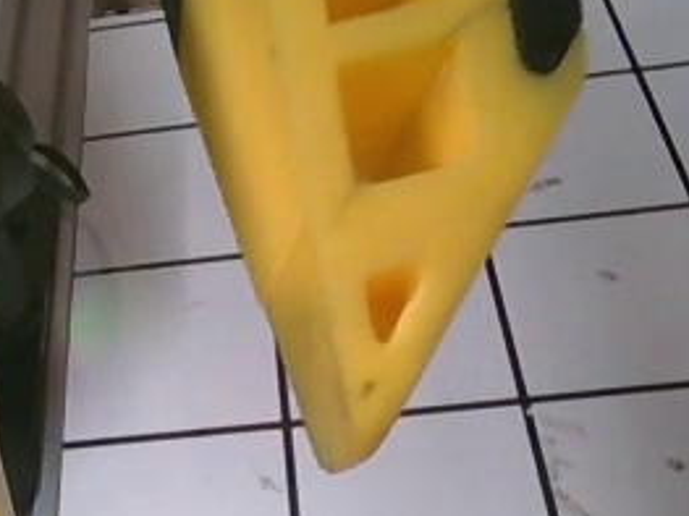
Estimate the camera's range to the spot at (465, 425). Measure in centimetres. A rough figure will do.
44
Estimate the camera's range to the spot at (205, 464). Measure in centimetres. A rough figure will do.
43
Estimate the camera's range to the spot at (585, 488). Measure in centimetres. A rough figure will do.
42
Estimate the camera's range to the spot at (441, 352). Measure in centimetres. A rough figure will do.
46
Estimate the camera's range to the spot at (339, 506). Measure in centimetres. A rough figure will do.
41
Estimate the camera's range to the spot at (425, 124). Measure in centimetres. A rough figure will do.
10
